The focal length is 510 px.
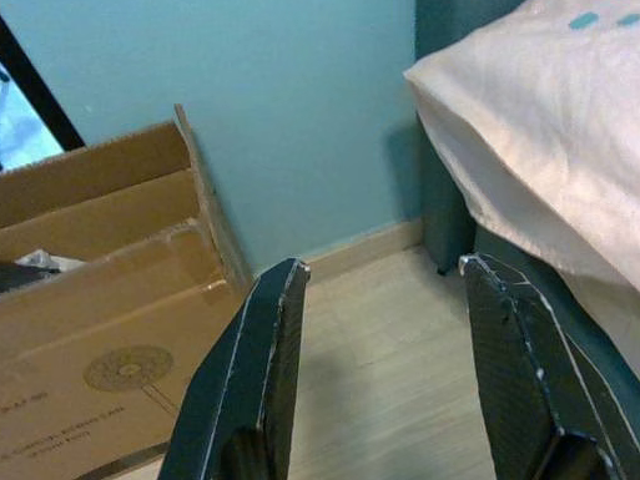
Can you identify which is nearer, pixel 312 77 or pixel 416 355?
pixel 312 77

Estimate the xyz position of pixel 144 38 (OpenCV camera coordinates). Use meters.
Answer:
(-0.178, -0.206, 0.527)

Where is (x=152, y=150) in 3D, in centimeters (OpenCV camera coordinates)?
(-18.6, -10.1, 58.5)

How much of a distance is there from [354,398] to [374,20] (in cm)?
53.1

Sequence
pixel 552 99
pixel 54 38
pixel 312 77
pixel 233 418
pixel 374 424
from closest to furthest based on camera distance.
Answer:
pixel 233 418 < pixel 552 99 < pixel 54 38 < pixel 312 77 < pixel 374 424

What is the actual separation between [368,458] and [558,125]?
0.535m

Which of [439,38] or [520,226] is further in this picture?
[439,38]

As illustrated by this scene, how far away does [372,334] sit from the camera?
83.6 cm

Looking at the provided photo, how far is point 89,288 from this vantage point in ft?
1.496

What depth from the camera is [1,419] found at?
0.555m

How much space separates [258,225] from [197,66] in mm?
275

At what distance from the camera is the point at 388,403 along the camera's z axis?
766 mm

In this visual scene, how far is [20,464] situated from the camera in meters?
0.636

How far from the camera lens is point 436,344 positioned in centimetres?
80.8

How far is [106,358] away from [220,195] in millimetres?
259

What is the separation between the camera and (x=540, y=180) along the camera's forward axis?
37.7 centimetres

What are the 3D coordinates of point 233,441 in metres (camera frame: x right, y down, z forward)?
(-0.011, 0.026, 0.067)

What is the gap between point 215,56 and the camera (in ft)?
1.847

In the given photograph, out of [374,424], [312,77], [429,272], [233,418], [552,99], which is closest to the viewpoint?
[233,418]

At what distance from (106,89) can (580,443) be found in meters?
0.586

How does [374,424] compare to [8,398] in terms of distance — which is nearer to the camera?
[8,398]

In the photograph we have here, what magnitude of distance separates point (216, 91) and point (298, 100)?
101mm

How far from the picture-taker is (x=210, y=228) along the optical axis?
44.8 centimetres
